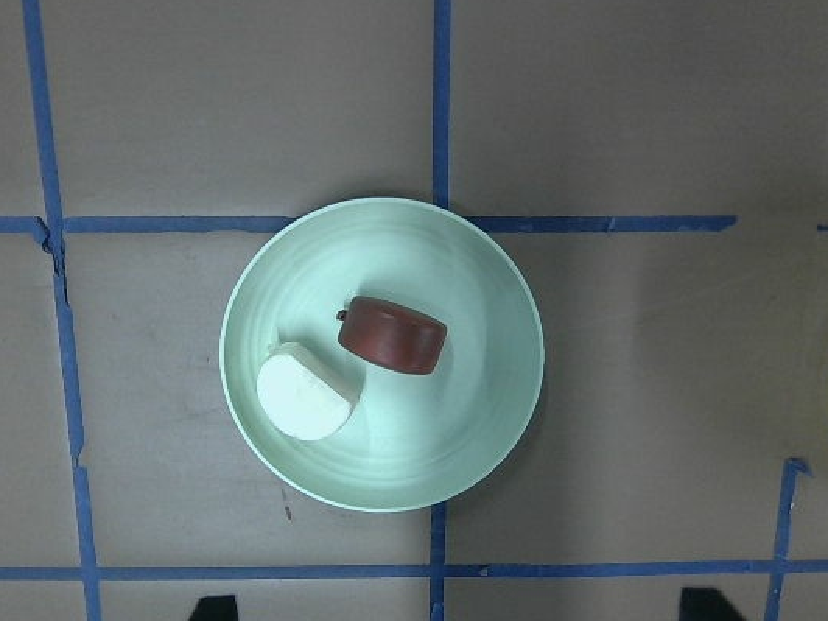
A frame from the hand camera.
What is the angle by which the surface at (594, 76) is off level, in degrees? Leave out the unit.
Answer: 0
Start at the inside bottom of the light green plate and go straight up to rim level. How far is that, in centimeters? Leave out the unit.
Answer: 2
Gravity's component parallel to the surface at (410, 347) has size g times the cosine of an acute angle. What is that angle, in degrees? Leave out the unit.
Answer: 76
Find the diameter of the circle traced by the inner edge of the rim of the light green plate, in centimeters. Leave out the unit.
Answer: 19
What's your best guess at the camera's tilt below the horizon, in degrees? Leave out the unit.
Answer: 80
